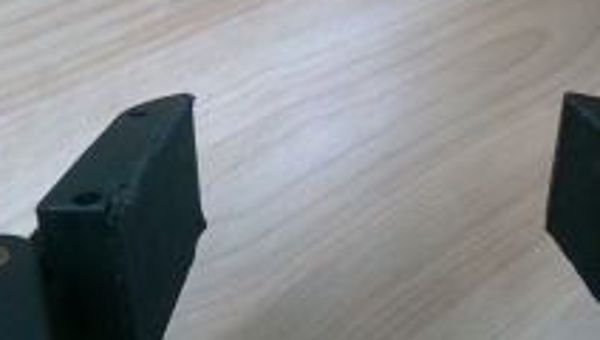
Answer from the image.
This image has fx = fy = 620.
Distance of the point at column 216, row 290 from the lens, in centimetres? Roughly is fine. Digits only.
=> 13
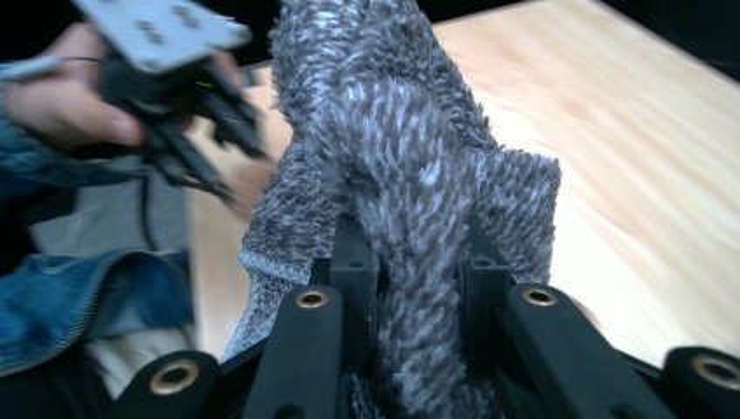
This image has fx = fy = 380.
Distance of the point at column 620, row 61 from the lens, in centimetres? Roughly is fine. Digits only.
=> 46
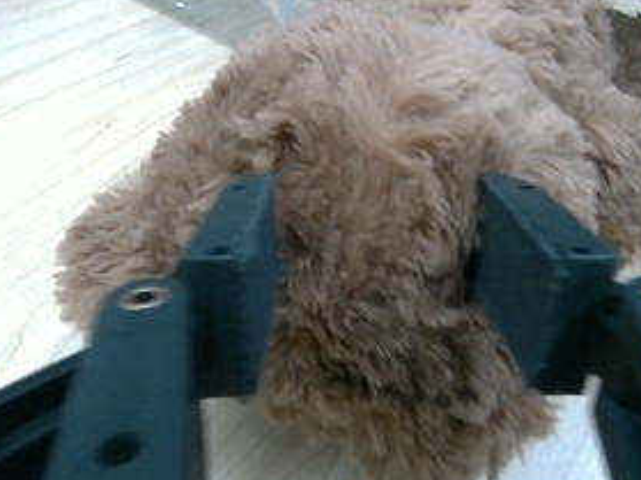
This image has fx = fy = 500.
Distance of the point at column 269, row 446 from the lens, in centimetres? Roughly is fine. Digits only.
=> 18
